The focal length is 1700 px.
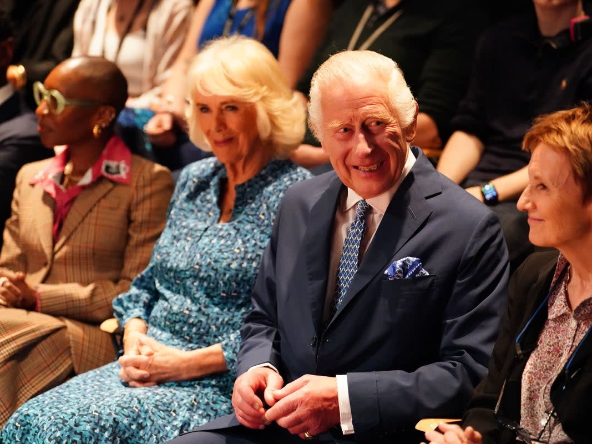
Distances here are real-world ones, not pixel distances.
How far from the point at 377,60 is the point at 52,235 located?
2.49 m

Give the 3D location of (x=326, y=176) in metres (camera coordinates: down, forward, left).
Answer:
(-0.14, 5.25, -0.09)

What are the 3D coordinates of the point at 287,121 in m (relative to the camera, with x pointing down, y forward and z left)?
(-0.36, 6.03, 0.03)

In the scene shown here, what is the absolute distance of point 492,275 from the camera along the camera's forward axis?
4.47 metres

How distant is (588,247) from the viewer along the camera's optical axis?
150 inches

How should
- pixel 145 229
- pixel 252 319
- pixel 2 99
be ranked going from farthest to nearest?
pixel 2 99
pixel 145 229
pixel 252 319

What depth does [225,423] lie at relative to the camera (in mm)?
4851

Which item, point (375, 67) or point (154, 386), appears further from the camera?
point (154, 386)

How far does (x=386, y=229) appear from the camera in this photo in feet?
15.1

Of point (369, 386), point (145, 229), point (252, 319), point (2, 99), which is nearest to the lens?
point (369, 386)

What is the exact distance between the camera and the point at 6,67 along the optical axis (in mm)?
8537

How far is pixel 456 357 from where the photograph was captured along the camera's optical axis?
14.4 feet

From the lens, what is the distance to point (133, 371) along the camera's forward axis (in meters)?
5.53

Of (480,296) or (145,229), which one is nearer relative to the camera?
(480,296)

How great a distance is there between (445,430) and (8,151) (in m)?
4.07

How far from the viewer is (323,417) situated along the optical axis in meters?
4.42

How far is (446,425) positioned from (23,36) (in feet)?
20.3

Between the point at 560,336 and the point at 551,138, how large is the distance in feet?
1.48

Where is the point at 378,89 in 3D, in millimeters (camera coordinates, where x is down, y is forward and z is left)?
(-359, 4594, -223)

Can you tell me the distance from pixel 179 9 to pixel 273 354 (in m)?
4.27

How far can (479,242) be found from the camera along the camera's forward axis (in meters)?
4.47

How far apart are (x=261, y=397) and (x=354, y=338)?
1.21ft
